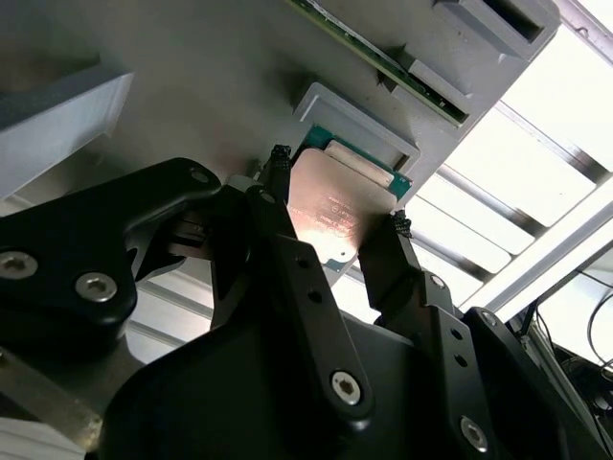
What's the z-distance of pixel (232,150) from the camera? 18.2 cm
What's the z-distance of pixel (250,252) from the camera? 9.8 cm
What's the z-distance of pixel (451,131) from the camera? 17.1 cm
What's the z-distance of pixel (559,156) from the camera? 18.7 cm
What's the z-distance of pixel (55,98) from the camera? 12.4 cm
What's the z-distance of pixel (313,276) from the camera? 8.4 cm
